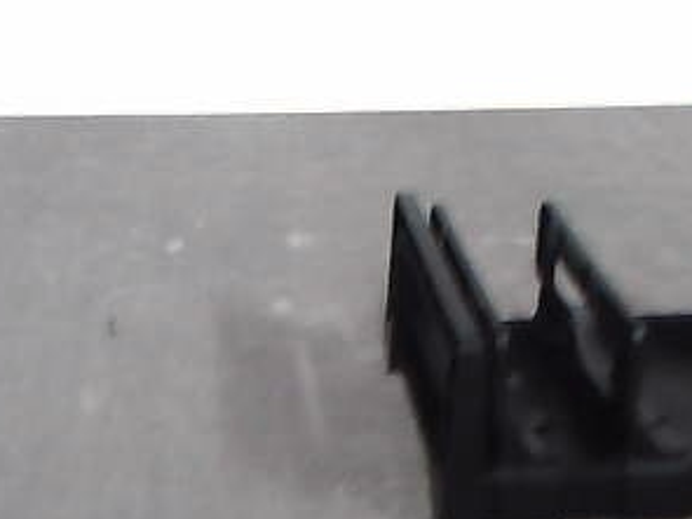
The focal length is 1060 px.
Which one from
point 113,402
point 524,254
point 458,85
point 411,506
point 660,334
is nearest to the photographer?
point 411,506

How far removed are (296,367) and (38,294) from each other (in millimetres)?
135

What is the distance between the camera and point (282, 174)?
64.3 centimetres

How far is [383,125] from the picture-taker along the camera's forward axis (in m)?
0.727

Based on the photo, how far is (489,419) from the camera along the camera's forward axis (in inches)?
13.37

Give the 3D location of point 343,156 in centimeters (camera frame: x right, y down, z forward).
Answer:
(-0.1, -6.4, 67.4)

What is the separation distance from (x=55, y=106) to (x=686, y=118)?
43.4 cm

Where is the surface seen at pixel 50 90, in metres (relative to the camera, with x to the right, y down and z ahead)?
(-0.195, -0.111, 0.718)

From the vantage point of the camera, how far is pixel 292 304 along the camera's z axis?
0.500m

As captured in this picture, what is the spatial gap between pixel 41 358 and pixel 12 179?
0.202 meters

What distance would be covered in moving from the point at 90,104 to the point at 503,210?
296 millimetres

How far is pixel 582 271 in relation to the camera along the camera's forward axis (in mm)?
387

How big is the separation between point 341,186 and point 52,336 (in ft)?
0.716

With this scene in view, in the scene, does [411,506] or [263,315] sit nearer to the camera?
[411,506]

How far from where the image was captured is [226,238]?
0.560 metres

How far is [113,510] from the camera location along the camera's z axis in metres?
0.365

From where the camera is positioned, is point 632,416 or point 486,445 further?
point 632,416

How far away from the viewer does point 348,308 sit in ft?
1.637

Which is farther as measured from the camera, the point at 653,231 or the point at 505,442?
the point at 653,231

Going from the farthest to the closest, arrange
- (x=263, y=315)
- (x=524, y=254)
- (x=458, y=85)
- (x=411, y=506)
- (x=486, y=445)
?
(x=458, y=85) > (x=524, y=254) > (x=263, y=315) > (x=411, y=506) > (x=486, y=445)

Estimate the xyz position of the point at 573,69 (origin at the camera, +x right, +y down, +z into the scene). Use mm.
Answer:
(161, -134, 766)

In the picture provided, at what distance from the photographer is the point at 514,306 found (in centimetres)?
50.5

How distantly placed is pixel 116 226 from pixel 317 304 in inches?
5.29
